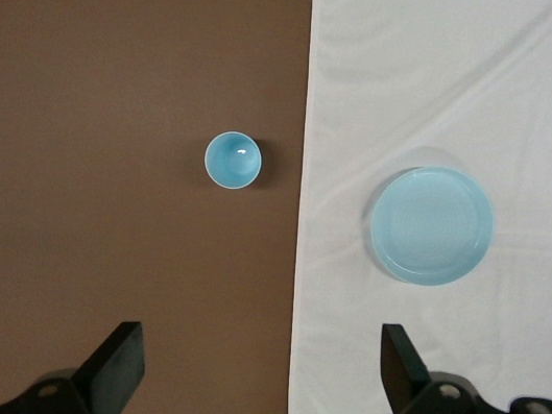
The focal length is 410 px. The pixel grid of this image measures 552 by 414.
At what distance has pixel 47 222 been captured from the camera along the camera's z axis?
25.76 inches

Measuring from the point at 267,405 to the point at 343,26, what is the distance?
614 mm

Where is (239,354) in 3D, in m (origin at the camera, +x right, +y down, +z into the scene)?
(-0.059, 0.240, 0.670)

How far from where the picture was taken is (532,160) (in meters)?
0.60

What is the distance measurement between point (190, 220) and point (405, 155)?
34.7 cm

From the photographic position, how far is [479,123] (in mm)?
592

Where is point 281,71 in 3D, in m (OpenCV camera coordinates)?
(0.008, -0.203, 0.598)

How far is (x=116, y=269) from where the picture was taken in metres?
0.66

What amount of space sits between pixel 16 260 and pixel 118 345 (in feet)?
2.13

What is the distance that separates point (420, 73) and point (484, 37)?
106 mm

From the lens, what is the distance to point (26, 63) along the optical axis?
2.025 feet

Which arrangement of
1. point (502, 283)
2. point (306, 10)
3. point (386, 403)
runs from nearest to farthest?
1. point (306, 10)
2. point (502, 283)
3. point (386, 403)

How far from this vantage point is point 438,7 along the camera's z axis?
0.57 meters

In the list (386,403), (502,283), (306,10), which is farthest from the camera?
(386,403)

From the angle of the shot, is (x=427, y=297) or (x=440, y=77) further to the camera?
(x=427, y=297)

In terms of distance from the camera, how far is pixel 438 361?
0.65 m

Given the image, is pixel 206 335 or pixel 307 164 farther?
pixel 206 335

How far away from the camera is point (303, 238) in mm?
635

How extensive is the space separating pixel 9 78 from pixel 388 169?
0.60 m

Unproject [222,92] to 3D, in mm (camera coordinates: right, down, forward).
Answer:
(-80, -174, 609)

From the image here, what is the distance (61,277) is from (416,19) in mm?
685

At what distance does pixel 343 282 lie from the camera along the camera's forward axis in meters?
0.64

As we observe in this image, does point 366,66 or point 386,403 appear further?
point 386,403
